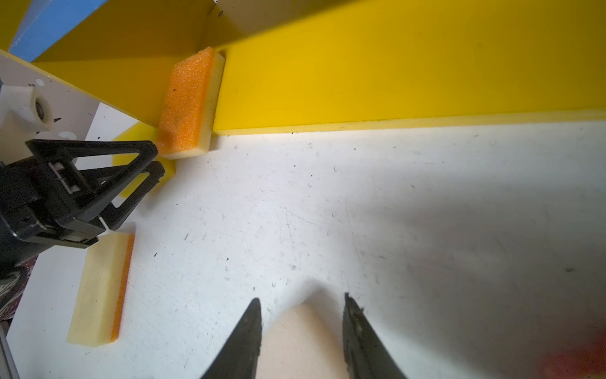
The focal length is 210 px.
[request] L/R offset to the pale yellow sponge @ (99, 302) from the tips? (in cm) Digits only. Use signs: + is right.
[reply] -23.1
[request] How far does the hand have to reach forward to get level with the pale yellow sponge @ (99, 302)? (in cm) Digits only.
[reply] 10.3
